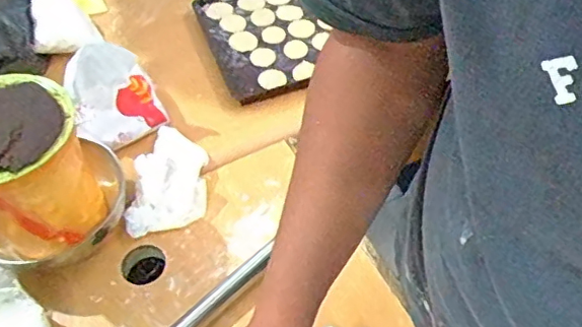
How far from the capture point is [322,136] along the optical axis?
419mm

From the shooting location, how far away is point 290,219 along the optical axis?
43.1 centimetres

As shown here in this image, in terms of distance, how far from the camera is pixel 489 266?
297mm

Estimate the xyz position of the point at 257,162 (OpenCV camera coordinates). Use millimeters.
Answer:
(-43, -1, 725)

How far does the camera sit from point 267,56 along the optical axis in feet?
2.771

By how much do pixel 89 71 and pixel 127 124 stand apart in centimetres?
8.6

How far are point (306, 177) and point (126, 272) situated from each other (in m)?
0.308

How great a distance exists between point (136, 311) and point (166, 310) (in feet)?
0.110

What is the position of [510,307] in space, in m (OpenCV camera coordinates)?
(0.111, 0.072, 0.291)

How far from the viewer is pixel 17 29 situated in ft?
2.702

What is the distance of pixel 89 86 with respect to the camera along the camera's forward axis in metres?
0.693

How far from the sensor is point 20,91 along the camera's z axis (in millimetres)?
564

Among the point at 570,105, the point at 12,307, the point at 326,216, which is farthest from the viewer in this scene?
the point at 12,307

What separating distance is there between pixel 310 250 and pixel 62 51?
618 millimetres

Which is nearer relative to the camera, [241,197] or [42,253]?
[42,253]

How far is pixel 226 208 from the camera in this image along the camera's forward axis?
0.684m

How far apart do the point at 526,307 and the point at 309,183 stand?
18.6 cm

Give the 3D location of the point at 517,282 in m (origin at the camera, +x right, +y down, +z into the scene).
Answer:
(0.110, 0.058, 0.280)

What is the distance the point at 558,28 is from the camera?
0.626 ft

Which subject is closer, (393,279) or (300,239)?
(300,239)

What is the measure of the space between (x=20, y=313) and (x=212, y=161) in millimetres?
278

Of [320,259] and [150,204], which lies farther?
[150,204]

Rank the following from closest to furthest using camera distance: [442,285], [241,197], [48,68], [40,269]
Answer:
[442,285] < [40,269] < [241,197] < [48,68]
